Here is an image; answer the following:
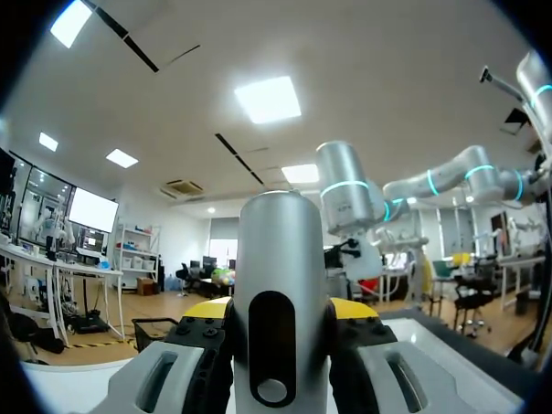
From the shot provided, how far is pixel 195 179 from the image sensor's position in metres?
3.822

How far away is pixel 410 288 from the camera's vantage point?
5.507 feet

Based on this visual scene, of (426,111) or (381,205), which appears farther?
(426,111)

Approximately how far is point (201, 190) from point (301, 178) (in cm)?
235.5

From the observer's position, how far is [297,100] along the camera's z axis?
1826 mm

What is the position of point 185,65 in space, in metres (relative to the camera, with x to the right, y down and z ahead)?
(-0.903, -1.400, 1.364)

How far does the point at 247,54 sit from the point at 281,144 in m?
1.515

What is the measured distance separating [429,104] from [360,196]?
94.42 inches

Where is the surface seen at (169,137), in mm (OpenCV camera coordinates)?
(-1591, -1051, 2449)

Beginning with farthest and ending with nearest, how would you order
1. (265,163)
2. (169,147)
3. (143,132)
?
(265,163), (169,147), (143,132)

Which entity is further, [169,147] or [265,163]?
[265,163]

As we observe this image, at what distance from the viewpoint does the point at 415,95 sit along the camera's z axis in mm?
1487

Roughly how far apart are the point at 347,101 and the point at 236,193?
3328 millimetres

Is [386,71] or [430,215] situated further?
[430,215]

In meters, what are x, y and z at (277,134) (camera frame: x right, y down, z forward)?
(0.013, -0.991, 2.527)

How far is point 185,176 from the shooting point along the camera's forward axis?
3.679 meters

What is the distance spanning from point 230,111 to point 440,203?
537.3cm

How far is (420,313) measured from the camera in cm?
49.7

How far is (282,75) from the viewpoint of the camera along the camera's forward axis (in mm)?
1595

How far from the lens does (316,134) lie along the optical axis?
2.483 metres

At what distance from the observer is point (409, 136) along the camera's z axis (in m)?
2.171

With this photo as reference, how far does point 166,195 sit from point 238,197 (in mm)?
2018

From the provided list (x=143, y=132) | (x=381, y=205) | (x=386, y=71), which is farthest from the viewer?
(x=143, y=132)
